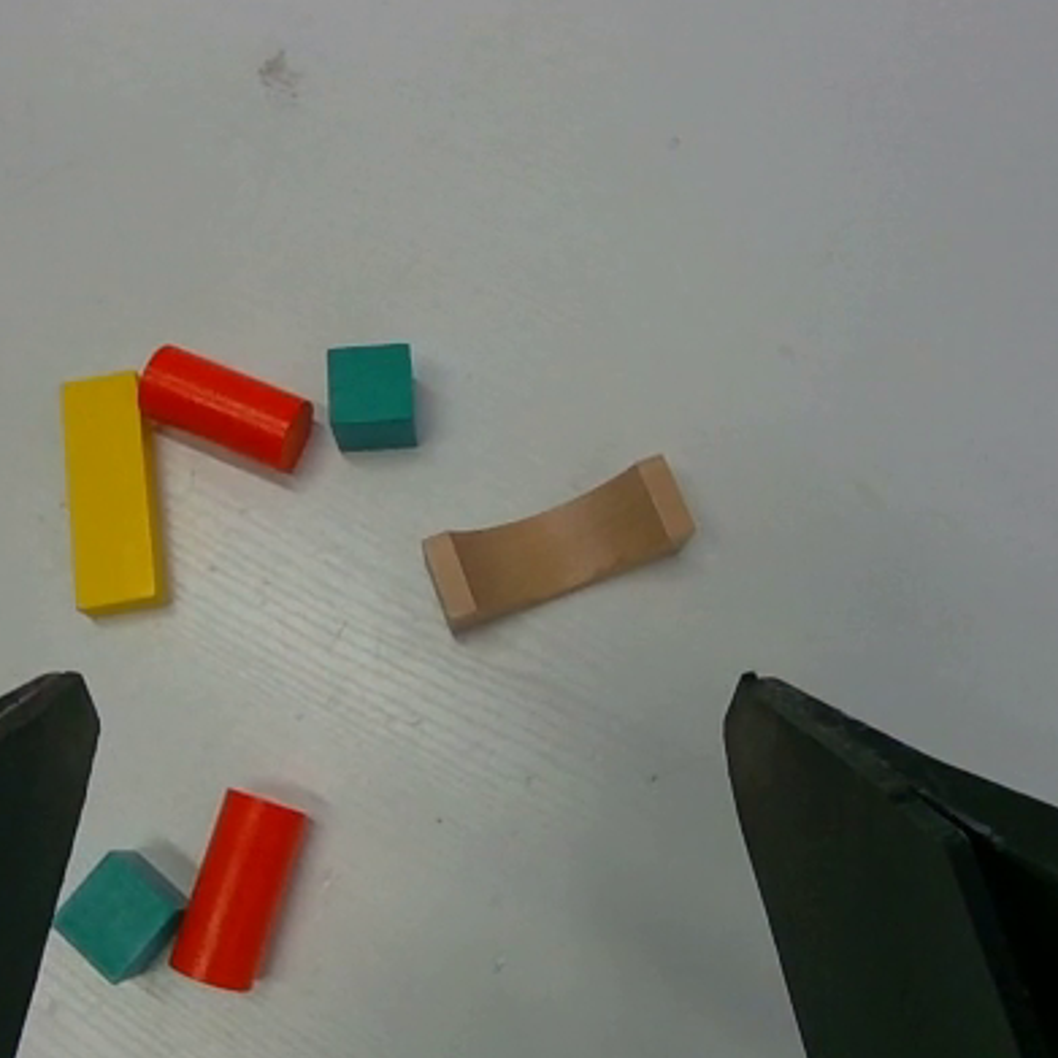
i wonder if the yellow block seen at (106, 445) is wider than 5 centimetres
no
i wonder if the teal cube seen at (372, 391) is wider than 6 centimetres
no
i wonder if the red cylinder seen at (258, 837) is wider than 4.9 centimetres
no
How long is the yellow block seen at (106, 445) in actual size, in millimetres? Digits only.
75
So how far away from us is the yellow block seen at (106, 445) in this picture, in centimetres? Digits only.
33.0
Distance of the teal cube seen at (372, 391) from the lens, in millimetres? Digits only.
317
